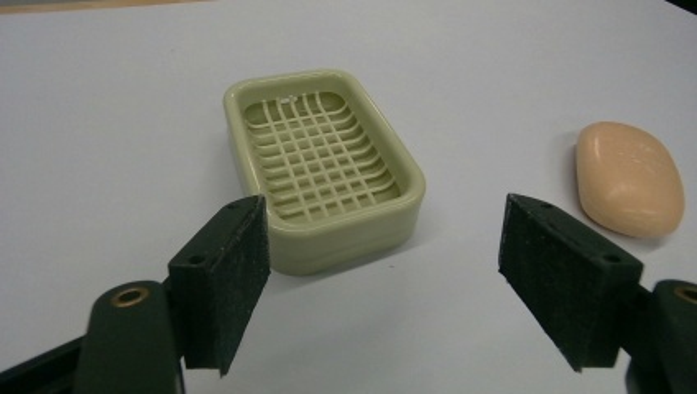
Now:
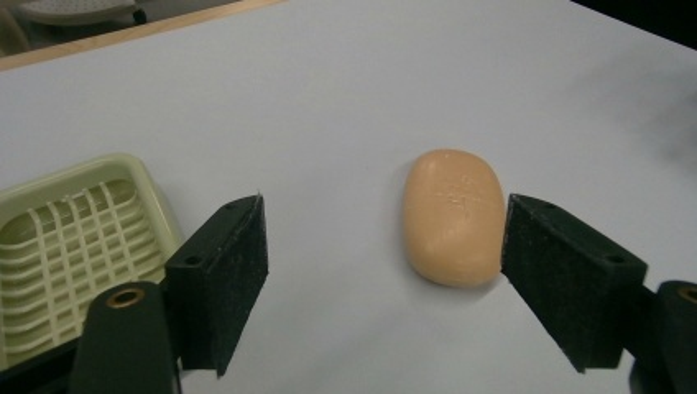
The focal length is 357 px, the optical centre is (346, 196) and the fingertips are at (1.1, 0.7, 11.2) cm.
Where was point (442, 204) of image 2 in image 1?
[625, 162]
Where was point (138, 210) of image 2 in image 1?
[349, 119]
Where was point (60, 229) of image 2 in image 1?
[285, 120]
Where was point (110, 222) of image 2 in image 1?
[325, 123]
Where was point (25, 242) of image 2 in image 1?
[260, 124]
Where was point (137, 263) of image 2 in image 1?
[355, 158]
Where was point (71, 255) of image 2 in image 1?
[299, 141]
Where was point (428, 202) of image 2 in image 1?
[609, 159]
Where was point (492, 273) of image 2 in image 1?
[668, 228]
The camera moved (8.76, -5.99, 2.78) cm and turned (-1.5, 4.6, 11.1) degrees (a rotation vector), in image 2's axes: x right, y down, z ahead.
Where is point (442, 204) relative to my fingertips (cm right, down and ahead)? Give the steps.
Same point in image 1: (625, 162)
Lens distortion: small
Corrected for the turn = (625, 162) rotated by (1.5, -4.6, -11.1) degrees = (571, 107)
Shift in x = 571 - 442 = 129 px
Pixels from centre = 571 - 346 = 225 px
Depth = (focal length × move right - pixels from centre × move ahead) / shift = (357 × 8.76 - 225 × 2.78) / 129 = (3127.32 - 625.5) / 129 = 2501.82 / 129 = 19.4 cm
Right of the camera = (x - centre x) × depth / focal length = (442 - 346) × 19.4 / 357 = 5.2 cm
Down from the camera = (y - centre y) × depth / focal length = (204 - 196) × 19.4 / 357 = 0.4 cm
From the fingertips = (right, down, depth) - fingertips = (5.2, 0.4, 19.4) - (1.1, 0.7, 11.2) = (4.1, -0.3, 8.2) cm
Would closing now pinch that exact spot? no
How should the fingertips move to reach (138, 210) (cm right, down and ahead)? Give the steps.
Same point in image 1: (349, 119)
Lens distortion: small
Corrected for the turn = (349, 119) rotated by (1.5, -4.6, -11.1) degrees = (304, 113)
Shift in x = 304 - 138 = 166 px
Pixels from centre = 304 - 346 = -42 px
Depth = (focal length × move right - pixels from centre × move ahead) / shift = (357 × 8.76 - (-42) × 2.78) / 166 = (3127.32 - (-116.76)) / 166 = 3244.08 / 166 = 19.5 cm
Right of the camera = (x - centre x) × depth / focal length = (138 - 346) × 19.5 / 357 = -11.4 cm
Down from the camera = (y - centre y) × depth / focal length = (210 - 196) × 19.5 / 357 = 0.8 cm
From the fingertips = (right, down, depth) - fingertips = (-11.4, 0.8, 19.5) - (1.1, 0.7, 11.2) = (-12.5, 0.1, 8.3) cm
Would closing now pinch that exact spot? no
